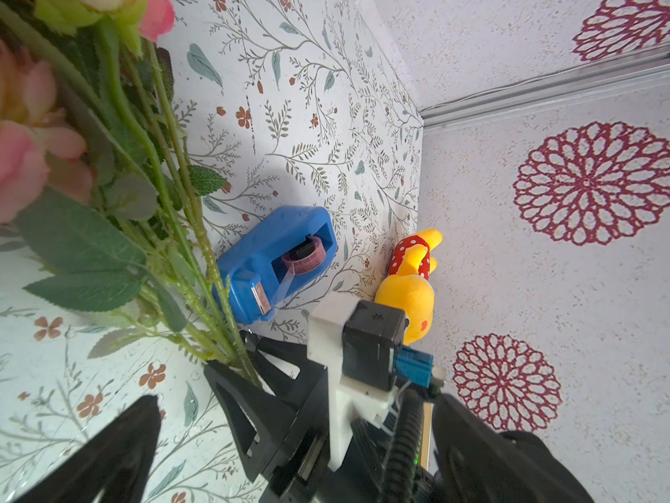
Operator: Compare the surface at <258, 421> with the surface at <573, 103>: which one is closer to the camera?
[A] the surface at <573, 103> [B] the surface at <258, 421>
Robot: [B] the surface at <258, 421>
Operator: What's farther from the viewpoint: the surface at <277, 101> or the surface at <555, 437>?
[A] the surface at <555, 437> [B] the surface at <277, 101>
Robot: [A] the surface at <555, 437>
Operator: What's the depth to the surface at <144, 380>?
[A] 0.094 meters [B] 0.167 meters
Robot: [B] 0.167 meters
Operator: What's the distance from my viewpoint to the surface at <241, 170>?
[A] 0.225 meters [B] 0.426 meters [C] 0.119 meters [D] 0.063 meters
Robot: [A] 0.225 meters
Operator: What's the z-distance of the surface at <541, 147> from the camera?
[A] 0.944 meters [B] 0.598 meters [C] 0.378 meters
Robot: [B] 0.598 meters
Operator: The surface at <277, 101> is how far from the surface at <144, 380>?
[A] 0.239 meters [B] 1.077 meters [C] 0.395 meters [D] 0.652 meters
Robot: [A] 0.239 meters
Operator: How far is the surface at <241, 170> away from the surface at <555, 437>?
[A] 0.399 meters [B] 0.235 meters [C] 0.675 meters
Robot: [C] 0.675 meters
Operator: need distance the surface at <258, 421> to the surface at <573, 103>
[A] 2.919 meters [B] 0.732 meters [C] 5.829 meters [D] 1.461 meters
Robot: [B] 0.732 meters
